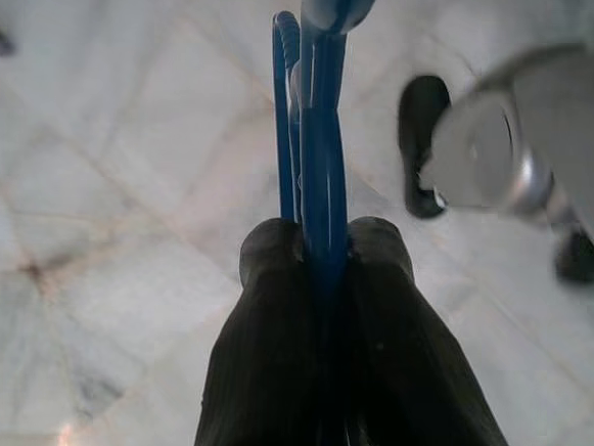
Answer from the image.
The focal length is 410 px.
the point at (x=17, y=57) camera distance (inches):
22.8
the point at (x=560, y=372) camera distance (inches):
24.1
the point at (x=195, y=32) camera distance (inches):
21.4
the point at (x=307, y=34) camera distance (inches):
2.8
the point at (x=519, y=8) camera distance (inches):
20.1
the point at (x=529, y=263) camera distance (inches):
23.2
